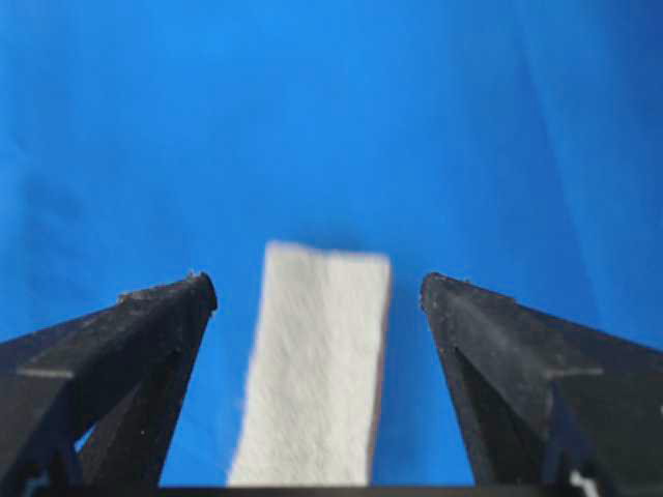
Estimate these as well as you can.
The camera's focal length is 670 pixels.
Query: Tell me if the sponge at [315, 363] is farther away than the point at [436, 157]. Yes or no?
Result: no
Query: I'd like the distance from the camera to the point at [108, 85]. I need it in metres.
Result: about 0.349 m
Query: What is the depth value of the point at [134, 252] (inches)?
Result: about 12.6 in
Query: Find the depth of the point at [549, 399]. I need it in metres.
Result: about 0.084 m
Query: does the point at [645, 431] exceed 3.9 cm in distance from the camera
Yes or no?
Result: yes
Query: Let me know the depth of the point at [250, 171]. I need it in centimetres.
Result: about 33.4 cm
